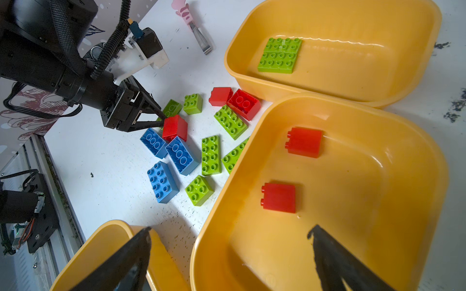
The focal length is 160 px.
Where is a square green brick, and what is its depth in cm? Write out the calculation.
Position in the image: (199, 190)
Endpoints: (190, 199), (207, 182)
Size in the image = sqrt((207 - 190)^2 + (199 - 182)^2) = 24 px
Real size: about 3.5 cm
Depth = focal length * real size / size in the image = 160 * 3.5 / 24 = 23.3 cm
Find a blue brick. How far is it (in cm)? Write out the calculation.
Position in the image: (165, 189)
Endpoints: (154, 165), (170, 199)
Size in the image = sqrt((170 - 154)^2 + (199 - 165)^2) = 38 px
Real size: about 6.3 cm
Depth = focal length * real size / size in the image = 160 * 6.3 / 38 = 26.5 cm
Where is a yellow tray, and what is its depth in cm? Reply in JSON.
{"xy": [371, 189], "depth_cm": 19.2}
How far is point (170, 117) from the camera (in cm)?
31.7
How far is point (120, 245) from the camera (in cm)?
26.8
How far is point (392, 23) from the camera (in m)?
0.223
